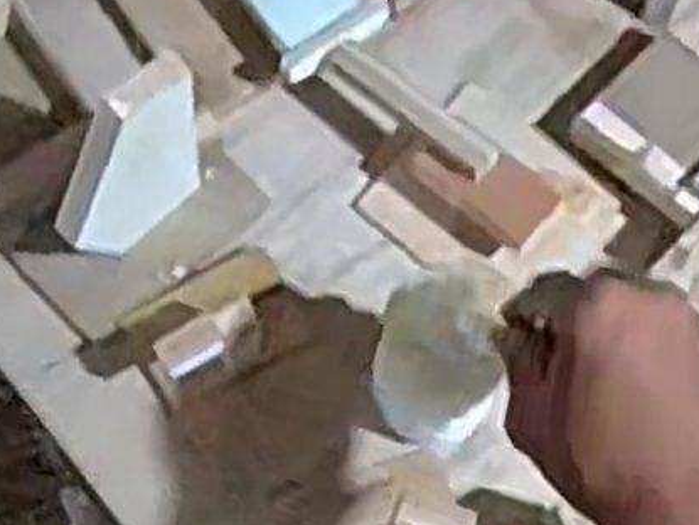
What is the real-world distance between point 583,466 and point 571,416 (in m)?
0.020

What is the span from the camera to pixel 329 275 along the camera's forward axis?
0.754m

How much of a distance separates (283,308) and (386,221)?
7.7 cm

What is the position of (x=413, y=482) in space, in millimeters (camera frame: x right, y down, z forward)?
(34, 115, 698)

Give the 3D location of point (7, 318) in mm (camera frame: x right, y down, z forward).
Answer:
(-187, 31, 733)

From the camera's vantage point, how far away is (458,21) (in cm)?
83.3

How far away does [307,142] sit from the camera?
775 millimetres

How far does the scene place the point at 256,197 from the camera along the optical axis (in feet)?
2.501

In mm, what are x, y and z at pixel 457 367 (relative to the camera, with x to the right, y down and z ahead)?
(52, 51, 644)

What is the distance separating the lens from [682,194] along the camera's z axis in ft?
2.401

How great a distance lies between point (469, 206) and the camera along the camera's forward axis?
730 mm

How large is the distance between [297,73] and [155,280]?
0.460ft

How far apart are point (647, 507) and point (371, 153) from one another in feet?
1.157

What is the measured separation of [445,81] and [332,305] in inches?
6.41

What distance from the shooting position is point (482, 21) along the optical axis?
0.831 meters

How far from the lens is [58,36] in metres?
0.796

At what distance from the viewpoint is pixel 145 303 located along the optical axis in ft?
2.400

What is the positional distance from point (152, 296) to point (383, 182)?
147 mm
